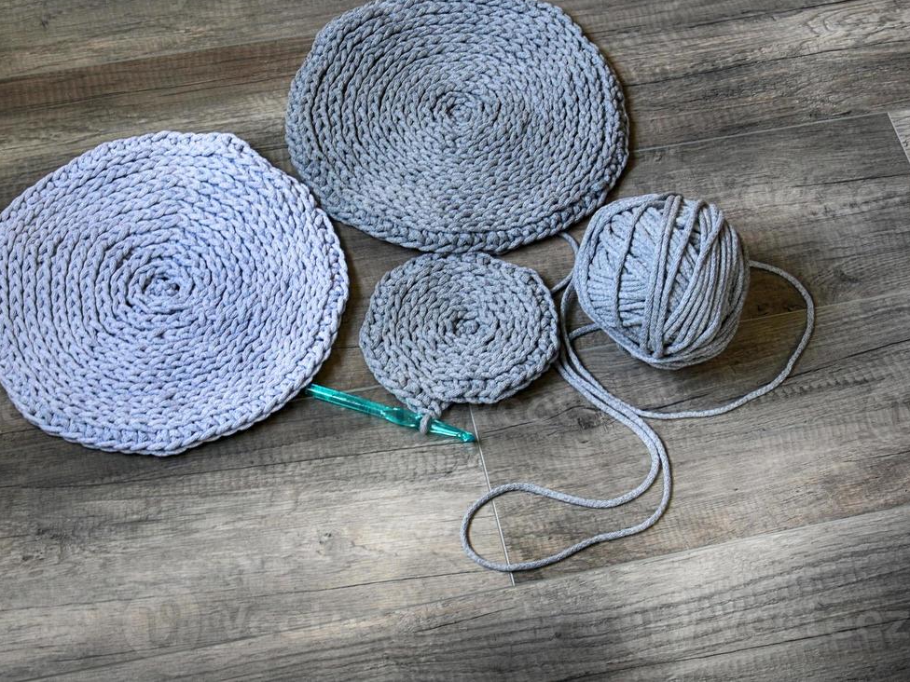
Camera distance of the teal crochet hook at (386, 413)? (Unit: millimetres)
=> ~1376 mm
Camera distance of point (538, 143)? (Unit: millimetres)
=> ~1499 mm
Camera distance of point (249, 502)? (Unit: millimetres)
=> ~1354 mm
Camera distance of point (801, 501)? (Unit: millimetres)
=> ~1372 mm
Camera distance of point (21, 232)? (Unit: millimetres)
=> ~1435 mm
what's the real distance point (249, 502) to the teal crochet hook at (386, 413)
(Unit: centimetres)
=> ~12.7 cm
